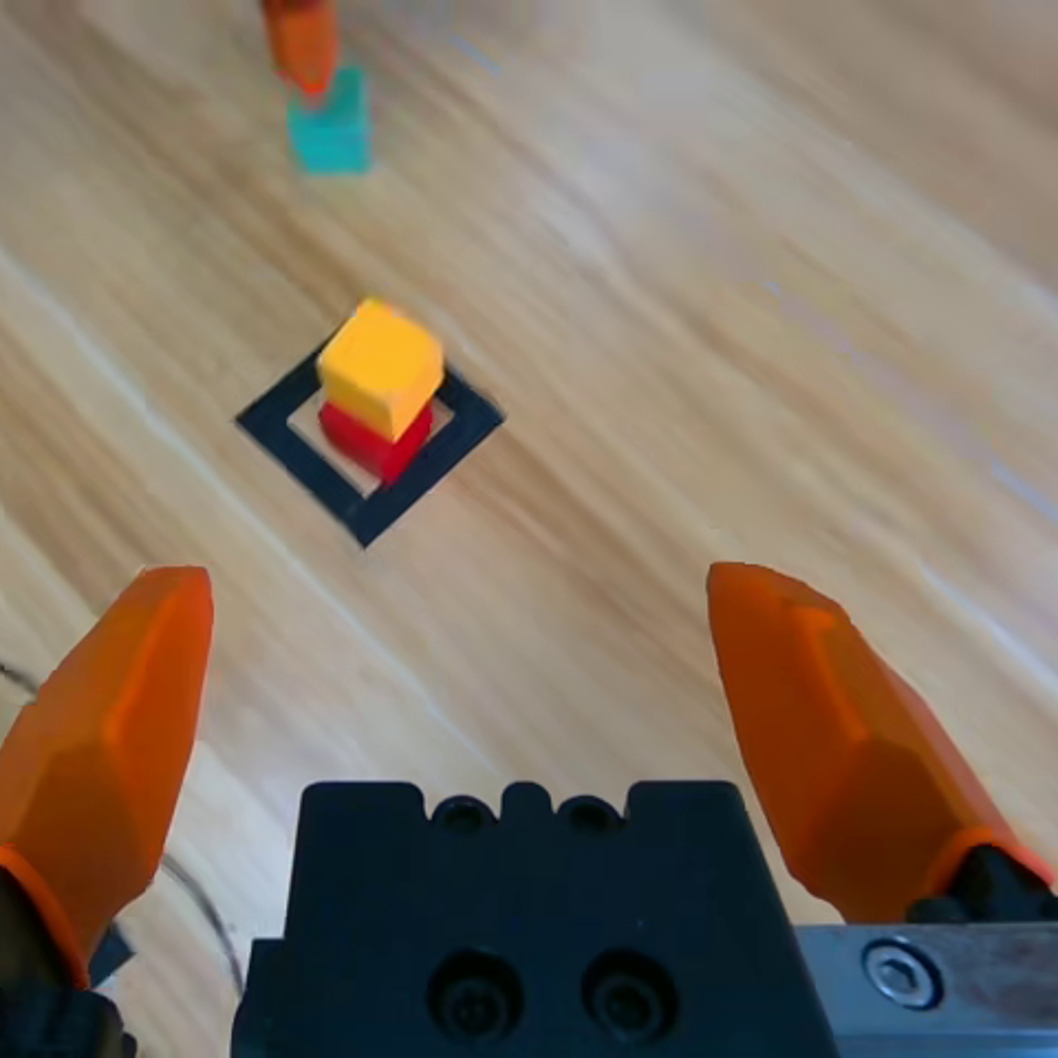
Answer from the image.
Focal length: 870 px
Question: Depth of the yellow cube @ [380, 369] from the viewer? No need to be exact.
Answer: 37 cm or so.

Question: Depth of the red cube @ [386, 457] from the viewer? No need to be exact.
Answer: 42 cm or so.

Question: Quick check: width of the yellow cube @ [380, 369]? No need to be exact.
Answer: Around 5 cm across.

